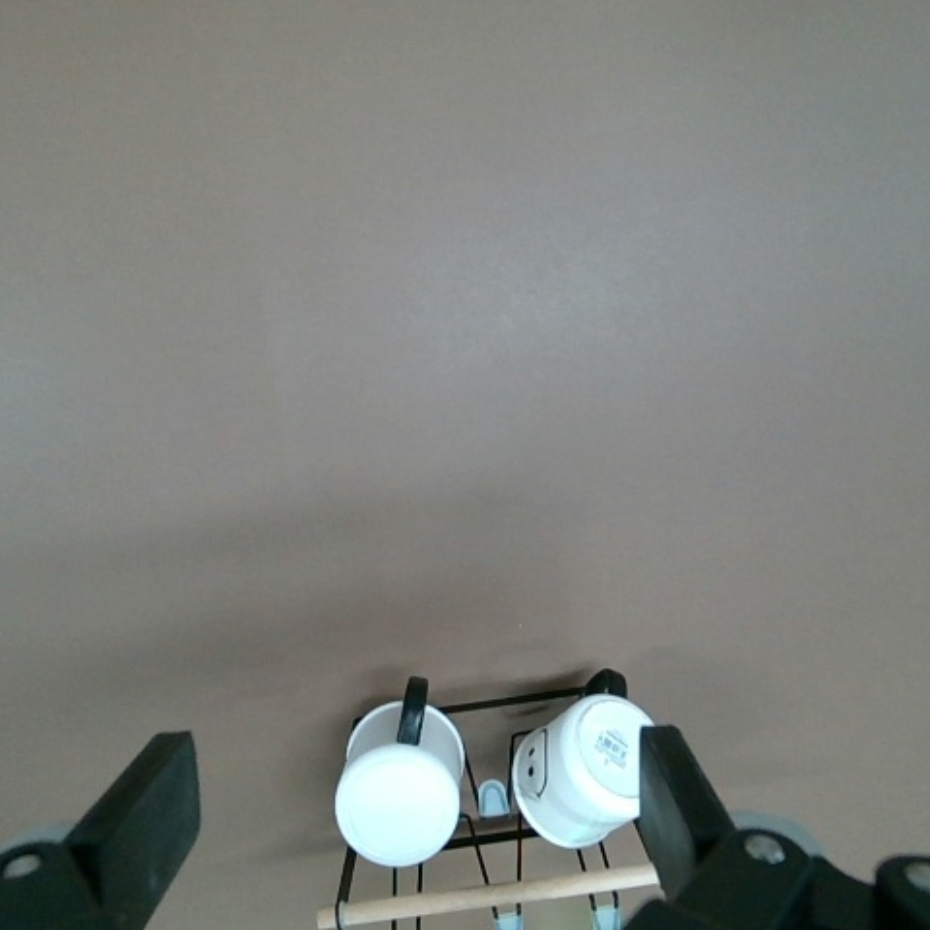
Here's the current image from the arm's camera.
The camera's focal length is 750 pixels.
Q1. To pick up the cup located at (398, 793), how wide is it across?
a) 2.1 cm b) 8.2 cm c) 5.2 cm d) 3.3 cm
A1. b) 8.2 cm

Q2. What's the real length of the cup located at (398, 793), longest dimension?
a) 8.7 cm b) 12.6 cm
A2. b) 12.6 cm

